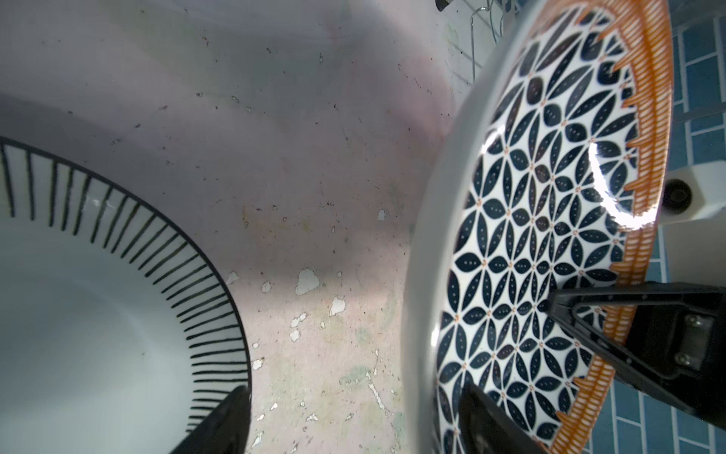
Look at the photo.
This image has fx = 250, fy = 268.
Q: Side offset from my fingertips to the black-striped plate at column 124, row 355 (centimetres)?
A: 11.6 cm left
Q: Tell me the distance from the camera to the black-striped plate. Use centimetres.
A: 12.7 cm
